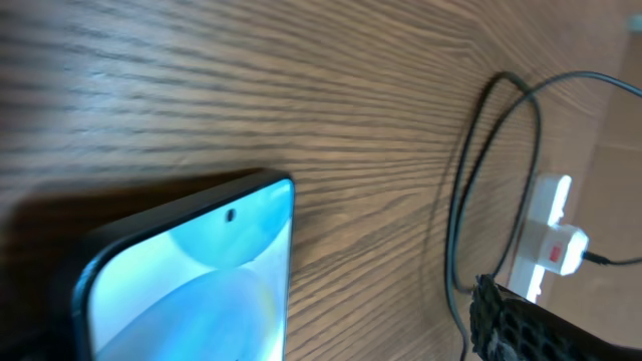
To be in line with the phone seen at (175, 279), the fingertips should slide 3.4 centimetres left.
